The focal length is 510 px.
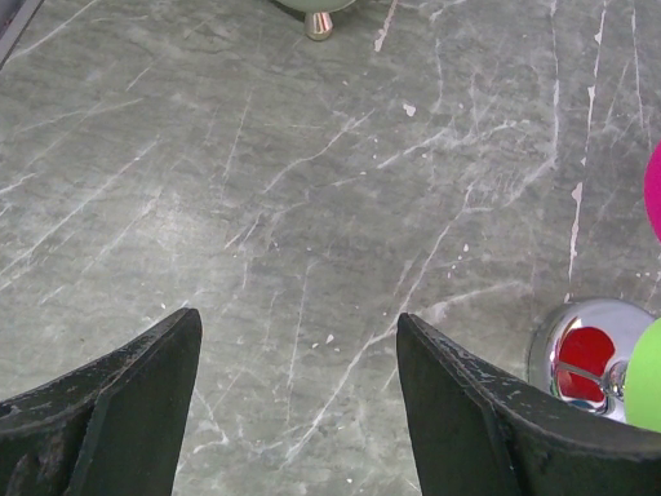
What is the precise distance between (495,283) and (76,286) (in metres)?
0.330

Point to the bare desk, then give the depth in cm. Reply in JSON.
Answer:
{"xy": [278, 178], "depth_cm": 41.0}

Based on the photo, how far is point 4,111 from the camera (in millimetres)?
368

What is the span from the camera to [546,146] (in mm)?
491

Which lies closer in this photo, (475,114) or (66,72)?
(66,72)

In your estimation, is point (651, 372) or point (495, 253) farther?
point (495, 253)

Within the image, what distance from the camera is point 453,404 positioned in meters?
0.097

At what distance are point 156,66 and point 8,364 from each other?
0.839 ft

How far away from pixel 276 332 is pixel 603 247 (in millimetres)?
313

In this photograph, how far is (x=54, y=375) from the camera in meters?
0.326

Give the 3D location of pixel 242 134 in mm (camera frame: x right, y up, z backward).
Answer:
(-73, 93, -413)

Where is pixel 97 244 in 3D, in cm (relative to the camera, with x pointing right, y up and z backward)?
(-17.0, 0.2, -35.8)

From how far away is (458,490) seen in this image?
0.094m

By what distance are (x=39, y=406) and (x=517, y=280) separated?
0.417m

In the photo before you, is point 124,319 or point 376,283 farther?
point 376,283

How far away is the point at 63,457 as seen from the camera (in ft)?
0.214

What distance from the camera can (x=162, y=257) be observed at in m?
0.367

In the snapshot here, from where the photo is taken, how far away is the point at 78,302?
0.343 metres
